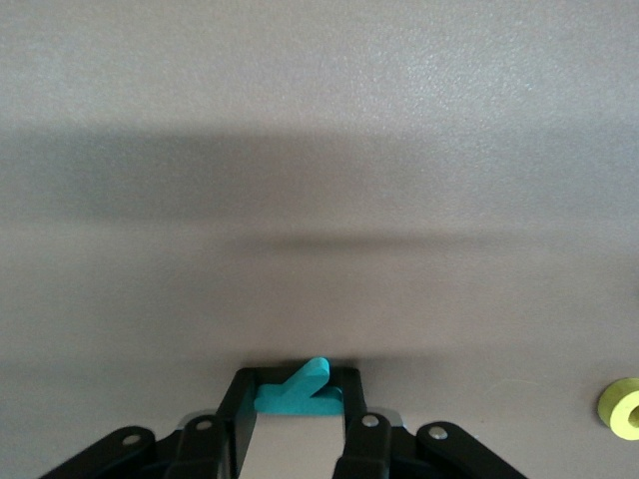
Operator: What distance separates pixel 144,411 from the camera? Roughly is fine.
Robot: Approx. 6 inches
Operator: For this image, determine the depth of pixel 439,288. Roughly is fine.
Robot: Approx. 6 inches
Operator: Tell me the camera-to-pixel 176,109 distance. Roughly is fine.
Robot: Approx. 5 inches
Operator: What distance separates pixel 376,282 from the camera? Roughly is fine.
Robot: Approx. 6 inches
